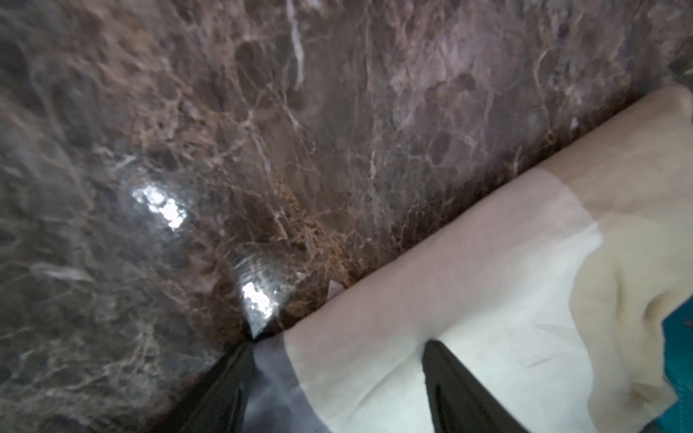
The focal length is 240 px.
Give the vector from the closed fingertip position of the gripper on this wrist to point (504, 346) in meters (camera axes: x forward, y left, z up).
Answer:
(0.006, -0.069, -0.001)

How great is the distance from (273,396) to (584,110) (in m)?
0.156

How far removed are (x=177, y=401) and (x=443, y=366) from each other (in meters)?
0.100

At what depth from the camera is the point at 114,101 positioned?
0.060m

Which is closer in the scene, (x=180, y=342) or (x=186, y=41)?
(x=186, y=41)

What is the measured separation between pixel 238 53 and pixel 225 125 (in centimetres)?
1.7

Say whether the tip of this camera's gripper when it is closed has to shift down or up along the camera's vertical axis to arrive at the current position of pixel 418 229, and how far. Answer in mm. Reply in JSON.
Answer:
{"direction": "up", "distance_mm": 45}

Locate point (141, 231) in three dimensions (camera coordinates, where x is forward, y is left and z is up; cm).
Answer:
(7.1, 5.8, -0.4)

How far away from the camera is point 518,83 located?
0.283ft

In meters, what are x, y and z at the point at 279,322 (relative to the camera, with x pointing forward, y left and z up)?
(0.093, 0.023, -0.038)

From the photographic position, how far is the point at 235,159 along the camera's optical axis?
71mm

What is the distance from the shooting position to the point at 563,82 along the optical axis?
9.0cm

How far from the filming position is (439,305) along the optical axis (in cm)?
8.4

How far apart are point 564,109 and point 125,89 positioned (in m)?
0.145

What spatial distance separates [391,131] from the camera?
0.263ft

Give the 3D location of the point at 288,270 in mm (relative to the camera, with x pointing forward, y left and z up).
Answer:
(87, 18, -18)

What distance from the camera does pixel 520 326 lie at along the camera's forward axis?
10.0 centimetres

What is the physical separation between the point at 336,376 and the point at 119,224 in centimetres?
7.9

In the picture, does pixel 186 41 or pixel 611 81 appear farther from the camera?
pixel 611 81

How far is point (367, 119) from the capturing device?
0.253ft

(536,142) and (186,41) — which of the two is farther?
(536,142)

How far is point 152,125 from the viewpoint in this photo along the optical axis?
0.209 feet

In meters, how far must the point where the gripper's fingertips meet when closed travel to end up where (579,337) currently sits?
0.112

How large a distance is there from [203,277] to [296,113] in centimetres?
5.7

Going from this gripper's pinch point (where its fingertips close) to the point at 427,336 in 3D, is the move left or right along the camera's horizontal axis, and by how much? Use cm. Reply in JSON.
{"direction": "right", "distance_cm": 3.1}
